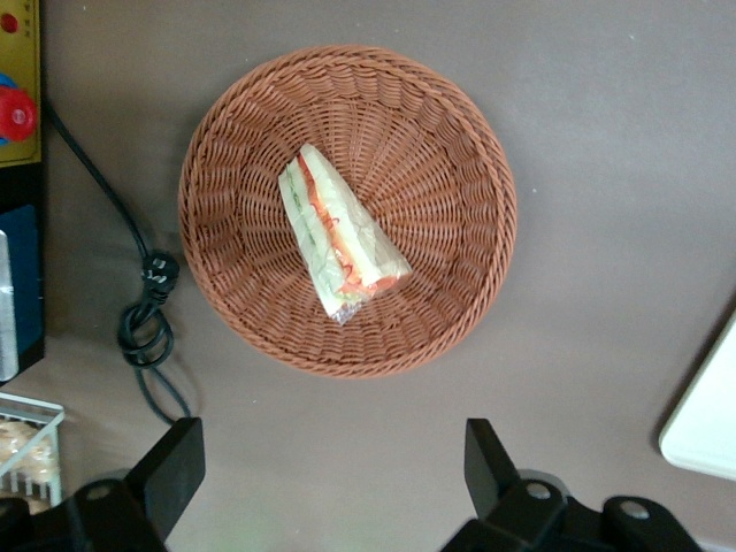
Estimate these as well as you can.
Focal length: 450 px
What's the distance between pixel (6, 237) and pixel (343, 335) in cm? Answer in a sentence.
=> The Euclidean distance from pixel (6, 237) to pixel (343, 335) measures 31.4 cm.
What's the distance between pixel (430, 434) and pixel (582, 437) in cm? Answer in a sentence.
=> The Euclidean distance from pixel (430, 434) to pixel (582, 437) measures 17.4 cm.
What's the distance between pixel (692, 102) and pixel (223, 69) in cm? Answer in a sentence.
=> The Euclidean distance from pixel (692, 102) to pixel (223, 69) measures 40.5 cm.
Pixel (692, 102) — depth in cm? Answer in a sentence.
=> The range from the camera to pixel (692, 102) is 37.6 cm.
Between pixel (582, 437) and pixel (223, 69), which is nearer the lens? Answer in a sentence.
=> Weighing pixel (223, 69) against pixel (582, 437) for camera distance, the nearer is pixel (223, 69).
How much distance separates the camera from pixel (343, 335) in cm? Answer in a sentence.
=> The scene depth at pixel (343, 335) is 45.9 cm.
